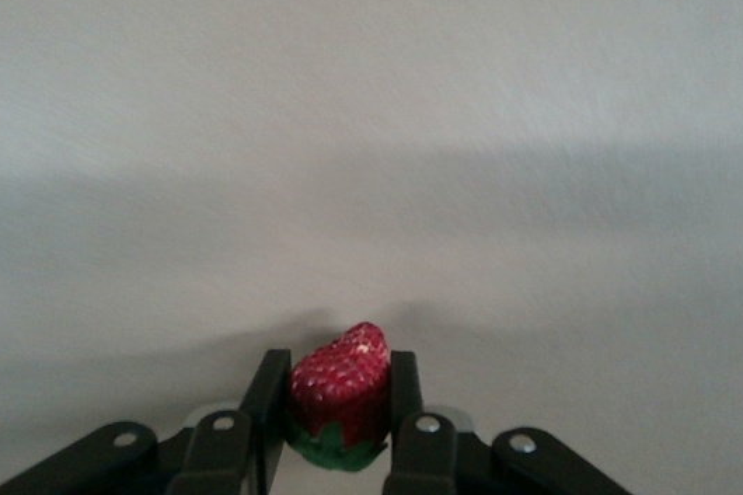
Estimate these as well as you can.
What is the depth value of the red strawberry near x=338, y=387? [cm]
About 13.4 cm from the camera.

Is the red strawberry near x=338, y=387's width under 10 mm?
no

